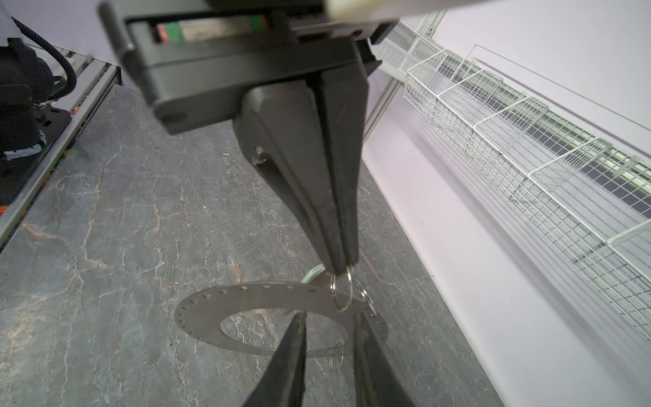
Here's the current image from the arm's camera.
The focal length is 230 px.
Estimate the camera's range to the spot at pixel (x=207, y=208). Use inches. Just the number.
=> 16.1
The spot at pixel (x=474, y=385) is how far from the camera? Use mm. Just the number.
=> 420
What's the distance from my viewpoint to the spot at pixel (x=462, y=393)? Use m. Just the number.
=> 0.398
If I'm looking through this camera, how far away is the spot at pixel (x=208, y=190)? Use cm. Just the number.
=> 43.7
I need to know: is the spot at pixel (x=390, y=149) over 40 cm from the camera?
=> yep
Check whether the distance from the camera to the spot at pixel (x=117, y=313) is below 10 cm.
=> nope
